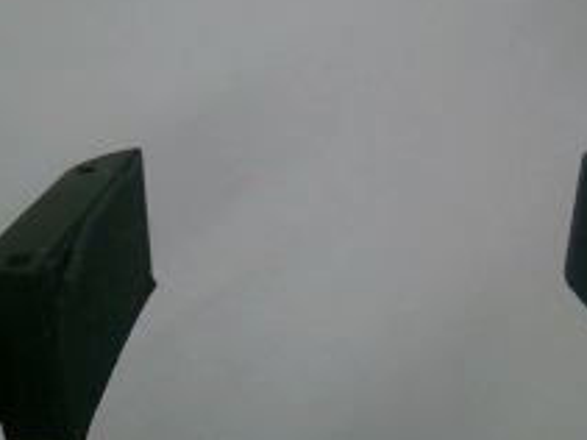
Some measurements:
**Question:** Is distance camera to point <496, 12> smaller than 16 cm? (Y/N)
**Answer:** N

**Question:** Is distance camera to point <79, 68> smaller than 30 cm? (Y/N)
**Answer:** Y

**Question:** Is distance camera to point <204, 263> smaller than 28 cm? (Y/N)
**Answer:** Y

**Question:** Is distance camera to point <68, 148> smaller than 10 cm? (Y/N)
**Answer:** N

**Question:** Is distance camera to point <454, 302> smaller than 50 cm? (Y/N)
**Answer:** Y

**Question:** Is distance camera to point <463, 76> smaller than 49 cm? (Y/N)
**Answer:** Y

